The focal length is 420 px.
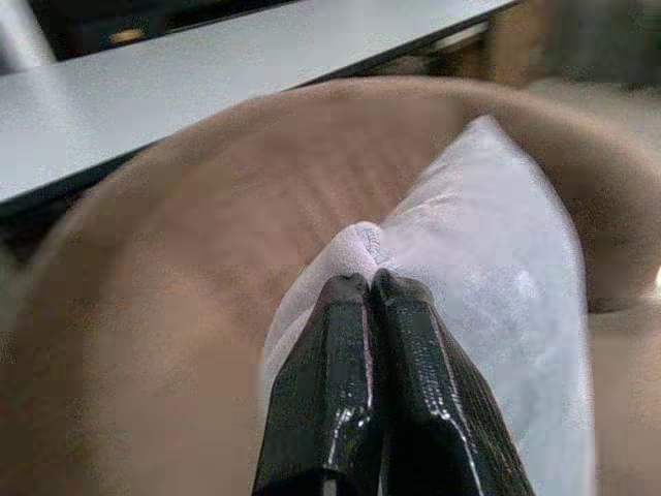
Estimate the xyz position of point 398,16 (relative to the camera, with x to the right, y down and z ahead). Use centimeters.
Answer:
(13.2, -47.5, 84.4)

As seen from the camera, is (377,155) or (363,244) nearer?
(363,244)

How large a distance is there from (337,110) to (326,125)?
0.098ft

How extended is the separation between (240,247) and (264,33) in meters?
0.64

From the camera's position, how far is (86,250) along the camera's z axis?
13.91 inches

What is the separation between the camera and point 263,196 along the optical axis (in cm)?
44.7

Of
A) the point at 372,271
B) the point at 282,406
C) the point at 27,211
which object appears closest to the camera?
the point at 282,406

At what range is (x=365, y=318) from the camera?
7.4 centimetres

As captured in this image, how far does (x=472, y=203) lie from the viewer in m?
0.18

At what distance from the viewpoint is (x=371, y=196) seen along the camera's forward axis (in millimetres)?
522

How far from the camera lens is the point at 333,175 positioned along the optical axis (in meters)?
0.50

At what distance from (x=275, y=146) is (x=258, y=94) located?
0.13 m

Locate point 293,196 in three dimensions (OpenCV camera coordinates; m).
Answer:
(-0.043, -0.060, 0.467)

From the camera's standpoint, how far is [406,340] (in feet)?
0.22

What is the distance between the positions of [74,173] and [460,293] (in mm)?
452

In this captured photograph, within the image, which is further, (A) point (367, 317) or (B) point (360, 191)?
(B) point (360, 191)

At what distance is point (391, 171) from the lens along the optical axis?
1.767 ft
